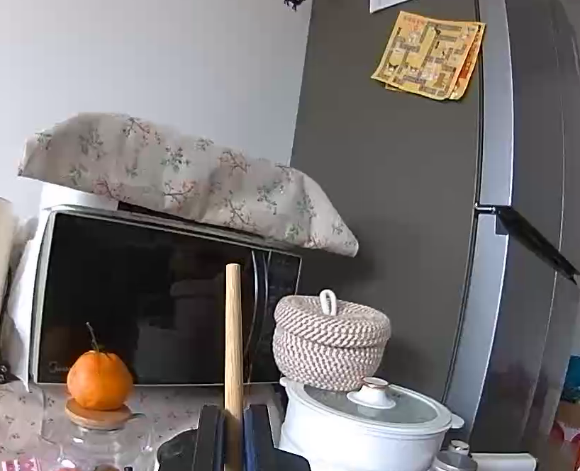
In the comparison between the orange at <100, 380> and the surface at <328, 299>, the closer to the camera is the orange at <100, 380>.
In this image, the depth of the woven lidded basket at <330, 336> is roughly 56.1 cm.
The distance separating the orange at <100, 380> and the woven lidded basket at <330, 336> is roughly 29.9 cm.
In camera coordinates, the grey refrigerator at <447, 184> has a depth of 85.0 cm.
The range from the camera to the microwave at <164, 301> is 65.5 cm.
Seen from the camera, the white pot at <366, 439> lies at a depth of 46.2 cm.
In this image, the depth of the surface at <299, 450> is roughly 50.4 cm.
